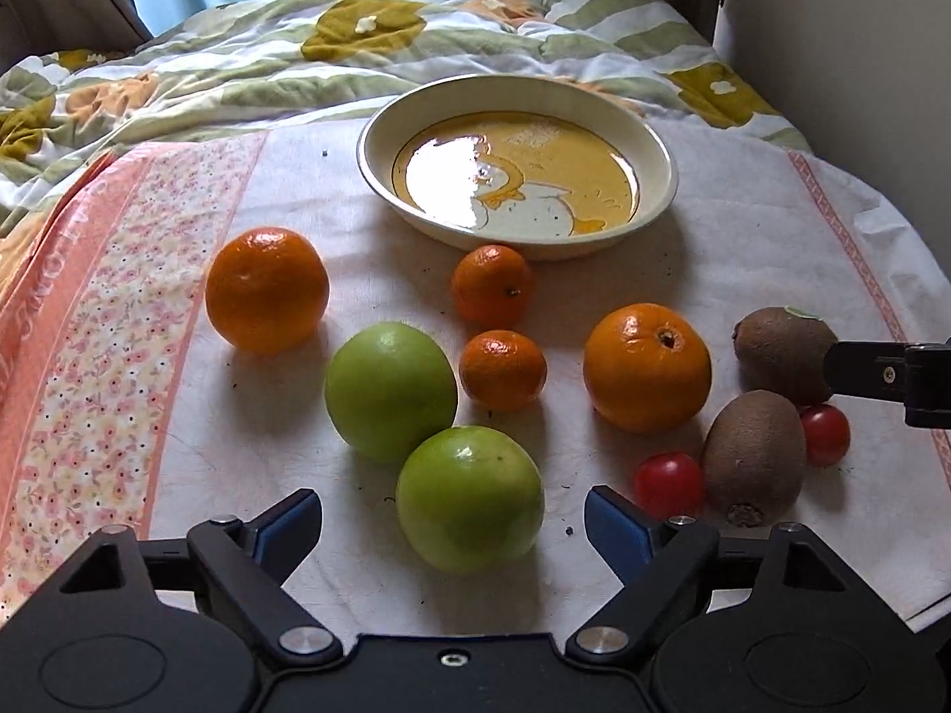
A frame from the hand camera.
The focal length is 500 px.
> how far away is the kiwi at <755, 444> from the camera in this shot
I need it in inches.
7.0 in.
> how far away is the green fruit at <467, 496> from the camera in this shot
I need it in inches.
6.1 in.
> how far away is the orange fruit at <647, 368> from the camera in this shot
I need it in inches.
7.4 in.
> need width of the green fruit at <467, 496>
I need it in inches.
2.0 in.
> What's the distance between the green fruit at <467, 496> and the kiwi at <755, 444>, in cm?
12.2 cm.
